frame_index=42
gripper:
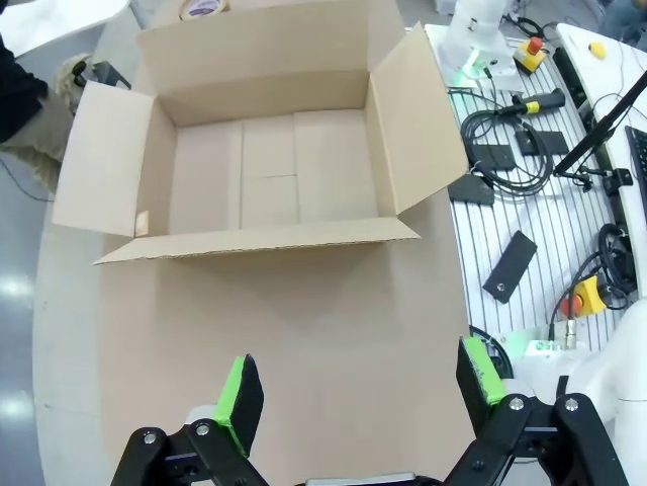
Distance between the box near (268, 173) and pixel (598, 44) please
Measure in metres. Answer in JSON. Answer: {"estimate_m": 1.106}
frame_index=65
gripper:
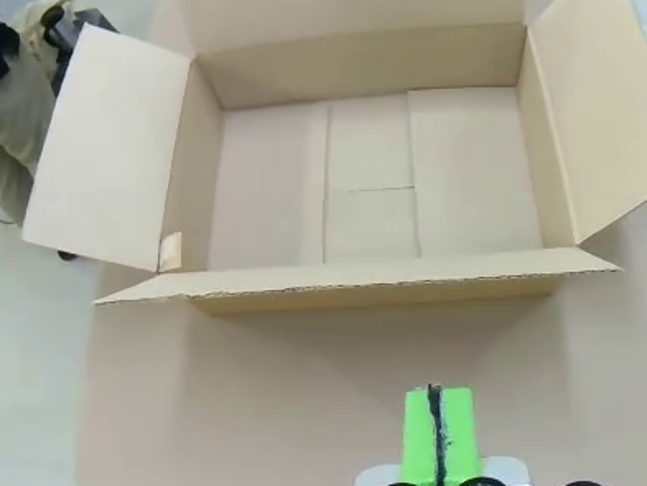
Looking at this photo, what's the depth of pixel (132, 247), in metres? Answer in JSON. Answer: {"estimate_m": 0.496}
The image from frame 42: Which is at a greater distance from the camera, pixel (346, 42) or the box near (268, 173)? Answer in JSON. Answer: {"estimate": "box near (268, 173)"}
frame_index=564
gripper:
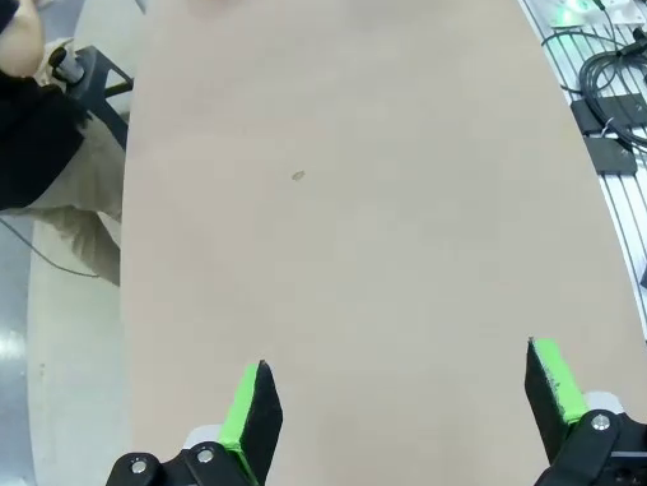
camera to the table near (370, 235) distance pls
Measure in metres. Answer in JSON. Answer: {"estimate_m": 0.508}
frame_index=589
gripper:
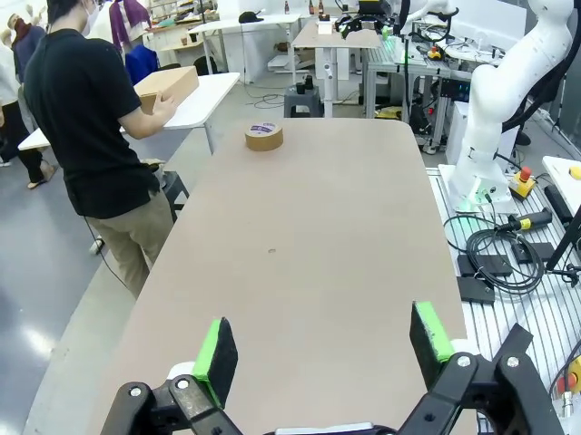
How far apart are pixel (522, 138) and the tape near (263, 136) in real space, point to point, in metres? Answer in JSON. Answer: {"estimate_m": 2.872}
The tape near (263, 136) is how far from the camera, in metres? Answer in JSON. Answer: {"estimate_m": 0.895}
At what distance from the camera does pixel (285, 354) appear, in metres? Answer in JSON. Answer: {"estimate_m": 0.485}
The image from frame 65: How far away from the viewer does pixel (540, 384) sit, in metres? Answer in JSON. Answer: {"estimate_m": 0.506}
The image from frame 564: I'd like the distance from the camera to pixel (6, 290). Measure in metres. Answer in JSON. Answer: {"estimate_m": 1.626}
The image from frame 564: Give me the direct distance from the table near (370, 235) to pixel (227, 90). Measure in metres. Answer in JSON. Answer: {"estimate_m": 0.293}
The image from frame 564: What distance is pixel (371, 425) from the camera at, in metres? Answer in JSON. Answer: {"estimate_m": 0.446}
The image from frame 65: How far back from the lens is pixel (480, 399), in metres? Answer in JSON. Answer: {"estimate_m": 0.511}
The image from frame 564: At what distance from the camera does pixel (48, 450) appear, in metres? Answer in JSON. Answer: {"estimate_m": 1.384}
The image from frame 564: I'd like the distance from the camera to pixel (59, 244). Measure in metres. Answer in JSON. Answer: {"estimate_m": 1.632}
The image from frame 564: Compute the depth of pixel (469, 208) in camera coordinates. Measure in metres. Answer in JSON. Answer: {"estimate_m": 0.498}
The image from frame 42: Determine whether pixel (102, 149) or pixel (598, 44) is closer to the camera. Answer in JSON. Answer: {"estimate": "pixel (102, 149)"}
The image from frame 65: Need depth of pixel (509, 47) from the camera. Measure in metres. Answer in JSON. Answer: {"estimate_m": 0.584}
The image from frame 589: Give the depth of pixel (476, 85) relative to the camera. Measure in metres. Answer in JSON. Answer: {"estimate_m": 0.702}
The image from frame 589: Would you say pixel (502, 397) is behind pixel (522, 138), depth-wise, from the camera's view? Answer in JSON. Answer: {"estimate": false}
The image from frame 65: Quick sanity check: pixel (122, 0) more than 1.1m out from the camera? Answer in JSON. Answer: {"estimate": true}
